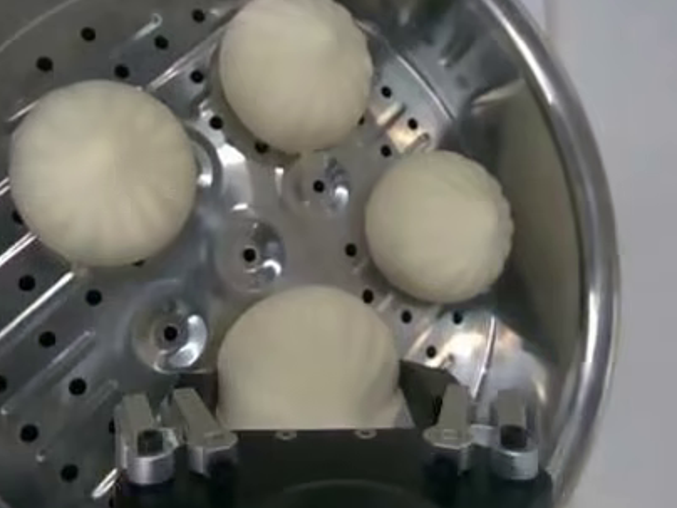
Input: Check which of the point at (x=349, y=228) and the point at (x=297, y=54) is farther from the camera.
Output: The point at (x=349, y=228)
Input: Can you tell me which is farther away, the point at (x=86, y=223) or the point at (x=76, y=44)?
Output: The point at (x=76, y=44)
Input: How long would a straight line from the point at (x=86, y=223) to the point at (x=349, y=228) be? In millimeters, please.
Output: 130 millimetres
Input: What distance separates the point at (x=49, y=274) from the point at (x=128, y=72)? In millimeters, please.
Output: 101 millimetres
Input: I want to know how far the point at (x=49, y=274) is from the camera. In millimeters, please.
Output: 222 millimetres
